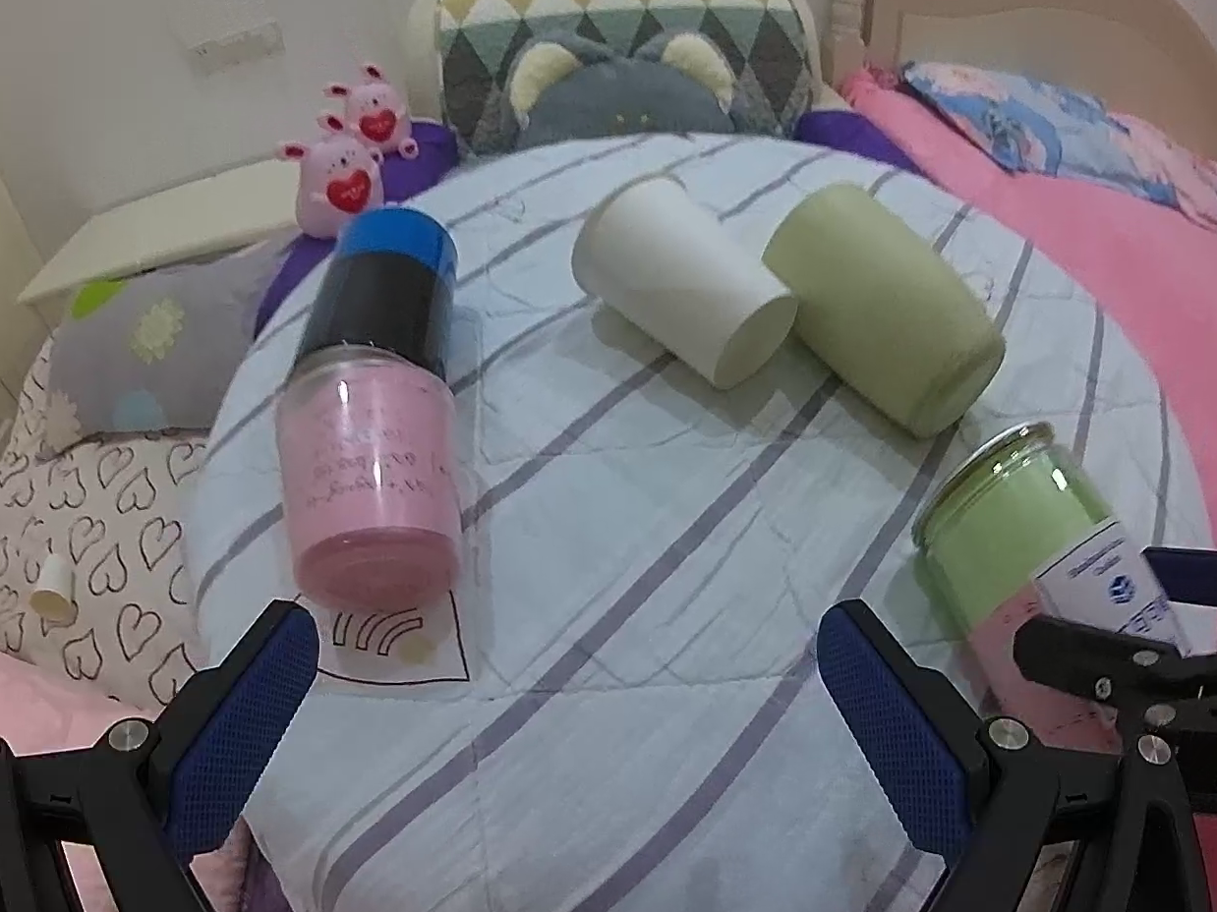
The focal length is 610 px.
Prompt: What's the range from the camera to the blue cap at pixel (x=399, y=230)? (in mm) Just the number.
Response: 265

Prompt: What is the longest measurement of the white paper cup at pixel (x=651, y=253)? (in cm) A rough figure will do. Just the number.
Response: 10

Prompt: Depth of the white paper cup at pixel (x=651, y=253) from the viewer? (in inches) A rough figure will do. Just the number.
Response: 10

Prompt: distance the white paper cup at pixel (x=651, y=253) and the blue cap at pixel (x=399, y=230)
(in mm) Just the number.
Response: 116

